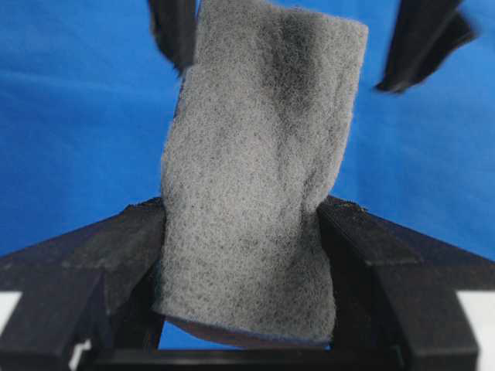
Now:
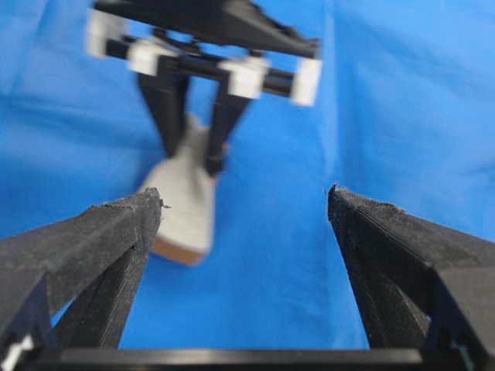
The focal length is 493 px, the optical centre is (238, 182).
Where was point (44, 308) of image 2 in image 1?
on the gripper
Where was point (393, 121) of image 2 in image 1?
[426, 100]
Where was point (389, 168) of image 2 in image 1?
[417, 164]
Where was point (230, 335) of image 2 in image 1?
out of view
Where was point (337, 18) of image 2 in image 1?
out of view
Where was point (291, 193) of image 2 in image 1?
hidden
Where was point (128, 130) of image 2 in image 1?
[100, 109]
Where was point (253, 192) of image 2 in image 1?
hidden
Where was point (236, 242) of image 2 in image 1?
hidden
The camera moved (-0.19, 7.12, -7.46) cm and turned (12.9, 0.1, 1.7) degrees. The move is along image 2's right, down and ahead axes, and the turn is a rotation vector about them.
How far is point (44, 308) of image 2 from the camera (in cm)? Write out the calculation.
Match in image 1: it moves with the camera, so can't triangulate
Estimated depth ≈ 9.0 cm
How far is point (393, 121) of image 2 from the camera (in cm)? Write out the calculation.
Match in image 1: (426, 100)
Lens distortion: small
Without the rotation = (426, 100) rotated by (-12.9, -0.1, -1.7) degrees = (422, 206)
Shift in y = 206 - 121 = 85 px
Pixels from centre = 206 - 182 = 24 px
Depth = (focal length × move down - pixels from centre × move ahead) / shift = (493 × 7.12 - 24 × (-7.46)) / 85 = (3510.16 - (-179.04)) / 85 = 3689.2 / 85 = 43.4 cm
